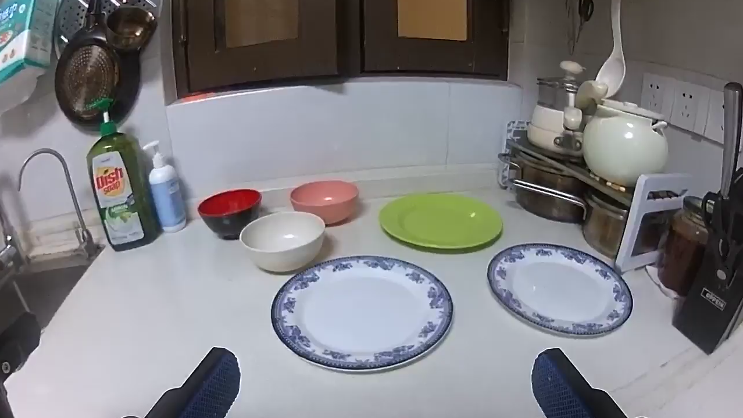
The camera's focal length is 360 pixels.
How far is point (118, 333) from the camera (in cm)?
37.6
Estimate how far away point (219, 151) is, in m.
0.655
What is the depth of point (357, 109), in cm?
68.2
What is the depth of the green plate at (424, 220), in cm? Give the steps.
Actual size ≈ 21.8 cm
Edges: (379, 222), (502, 222)
Size in the image = 502 − 379 = 123 px
Distance = focal length × actual size / size in the image = 360 × 21.8 / 123 = 63.8 cm
